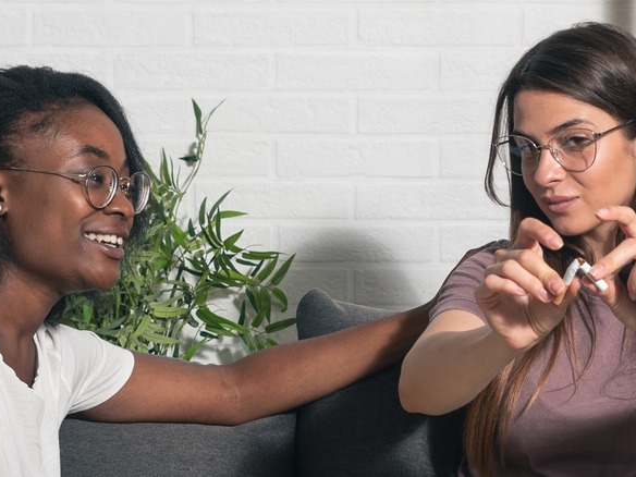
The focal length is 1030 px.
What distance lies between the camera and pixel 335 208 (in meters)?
2.55

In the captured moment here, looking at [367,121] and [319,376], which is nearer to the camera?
[319,376]

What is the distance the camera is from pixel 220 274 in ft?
7.96

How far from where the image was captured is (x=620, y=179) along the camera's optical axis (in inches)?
67.2

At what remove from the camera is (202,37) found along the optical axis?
8.29 ft

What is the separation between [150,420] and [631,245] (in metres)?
0.95

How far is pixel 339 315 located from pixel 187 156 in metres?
0.67

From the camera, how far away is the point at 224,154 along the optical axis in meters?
2.54

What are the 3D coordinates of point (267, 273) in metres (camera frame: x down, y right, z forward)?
(0.08, -0.12, 2.44)

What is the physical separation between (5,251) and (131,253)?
53 centimetres

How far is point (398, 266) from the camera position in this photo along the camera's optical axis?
2.56m

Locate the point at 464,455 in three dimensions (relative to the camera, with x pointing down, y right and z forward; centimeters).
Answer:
(39, 27, 188)

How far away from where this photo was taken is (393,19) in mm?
2517

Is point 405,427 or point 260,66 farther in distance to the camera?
point 260,66

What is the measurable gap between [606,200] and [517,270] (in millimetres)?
490

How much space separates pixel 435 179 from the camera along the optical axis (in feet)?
8.37

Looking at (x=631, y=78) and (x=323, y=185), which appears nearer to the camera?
(x=631, y=78)

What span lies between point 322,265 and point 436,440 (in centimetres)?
75

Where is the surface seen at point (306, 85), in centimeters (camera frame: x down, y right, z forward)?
(-37, -3, 253)

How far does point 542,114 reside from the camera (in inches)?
66.1

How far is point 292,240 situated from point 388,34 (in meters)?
0.55
